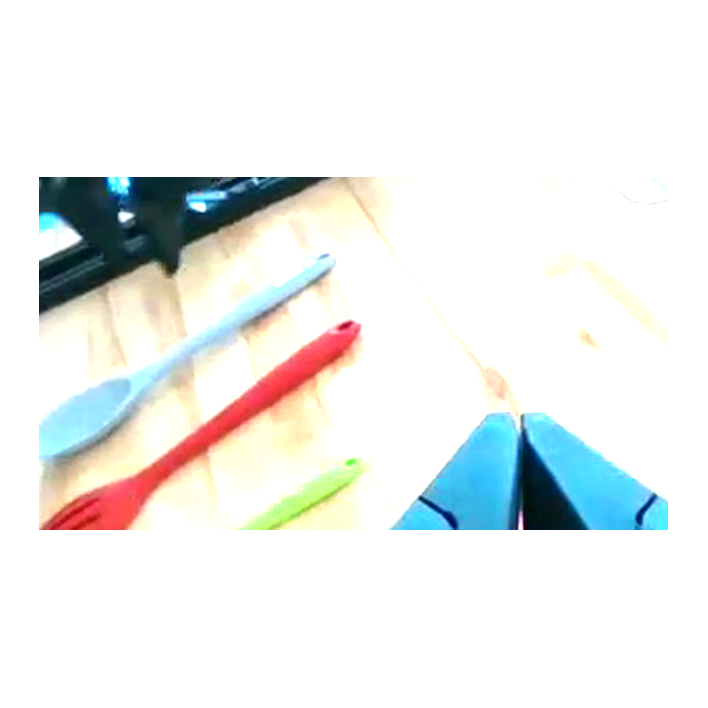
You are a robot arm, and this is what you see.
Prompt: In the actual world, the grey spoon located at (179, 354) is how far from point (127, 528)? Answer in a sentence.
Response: I'd say 154 mm.

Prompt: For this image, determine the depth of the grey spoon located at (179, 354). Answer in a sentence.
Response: It's 573 mm away.

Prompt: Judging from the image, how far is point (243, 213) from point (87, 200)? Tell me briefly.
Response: Approximately 260 mm.

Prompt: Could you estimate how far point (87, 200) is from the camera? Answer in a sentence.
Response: That's 467 mm.

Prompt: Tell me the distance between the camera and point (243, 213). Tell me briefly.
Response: 717 mm or so.

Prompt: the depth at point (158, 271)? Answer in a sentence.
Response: It's 699 mm away.

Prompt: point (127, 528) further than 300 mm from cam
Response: yes

